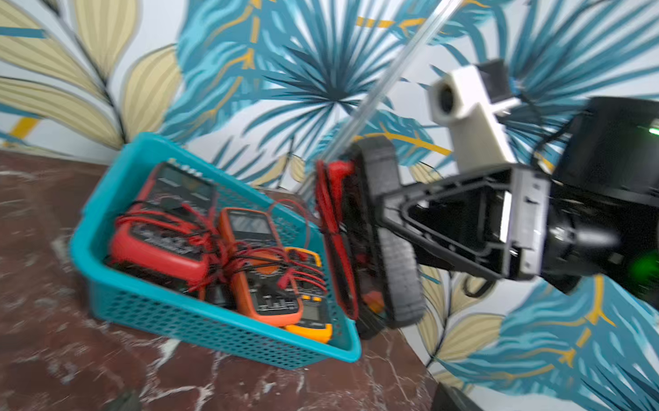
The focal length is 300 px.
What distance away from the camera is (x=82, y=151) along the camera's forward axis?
17.47 inches

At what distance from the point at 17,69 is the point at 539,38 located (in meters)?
0.91

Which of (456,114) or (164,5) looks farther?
(164,5)

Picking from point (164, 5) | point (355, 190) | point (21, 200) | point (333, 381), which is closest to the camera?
point (355, 190)

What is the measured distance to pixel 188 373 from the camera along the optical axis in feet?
1.05

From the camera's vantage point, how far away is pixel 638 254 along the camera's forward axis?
251mm

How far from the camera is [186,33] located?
0.45 metres

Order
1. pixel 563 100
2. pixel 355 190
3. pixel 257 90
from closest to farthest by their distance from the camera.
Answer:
1. pixel 355 190
2. pixel 257 90
3. pixel 563 100

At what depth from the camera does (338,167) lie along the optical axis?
8.30 inches

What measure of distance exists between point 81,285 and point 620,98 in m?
0.50

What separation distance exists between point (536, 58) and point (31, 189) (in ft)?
3.03

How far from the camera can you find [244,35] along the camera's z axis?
0.52 m

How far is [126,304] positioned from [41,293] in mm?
95

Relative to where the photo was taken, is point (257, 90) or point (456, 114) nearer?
point (456, 114)

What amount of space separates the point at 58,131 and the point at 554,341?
0.96 meters

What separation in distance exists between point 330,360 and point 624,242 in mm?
403

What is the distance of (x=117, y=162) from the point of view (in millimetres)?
325

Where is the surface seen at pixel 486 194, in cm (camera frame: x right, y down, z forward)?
(9.3, -0.5, 19.9)

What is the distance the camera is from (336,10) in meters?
0.62

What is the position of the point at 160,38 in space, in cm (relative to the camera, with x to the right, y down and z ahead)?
(-24.9, -22.9, 42.9)

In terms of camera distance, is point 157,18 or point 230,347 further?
point 157,18

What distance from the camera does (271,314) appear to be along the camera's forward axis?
32.9cm

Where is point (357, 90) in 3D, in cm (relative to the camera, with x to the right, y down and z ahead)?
(6.6, -28.1, 83.7)
